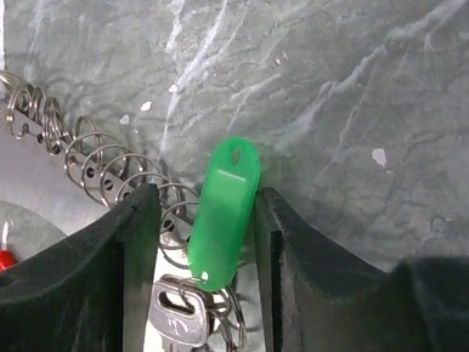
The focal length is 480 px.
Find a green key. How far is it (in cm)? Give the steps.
Location: (225, 205)
Edges: (204, 290), (242, 139)
Size in pixels = sqrt((242 - 204)^2 + (290 - 139)^2) = 156 px
Actual size: about 4.8 cm
Distance = focal length * actual size / size in pixels = 480 * 4.8 / 156 = 14.8 cm
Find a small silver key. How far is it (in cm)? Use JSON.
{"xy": [180, 317], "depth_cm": 16.1}
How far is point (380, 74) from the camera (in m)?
0.137
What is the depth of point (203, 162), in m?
0.164
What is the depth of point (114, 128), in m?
0.182
